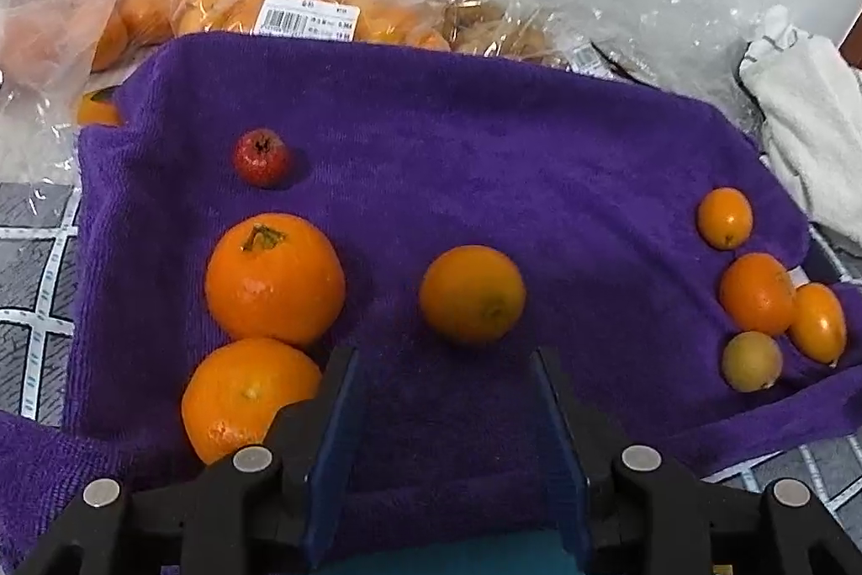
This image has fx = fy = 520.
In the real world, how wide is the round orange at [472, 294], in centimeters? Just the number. 3.5
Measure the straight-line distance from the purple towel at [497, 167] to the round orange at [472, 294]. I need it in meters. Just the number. 0.103
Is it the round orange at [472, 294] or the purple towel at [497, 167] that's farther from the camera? purple towel
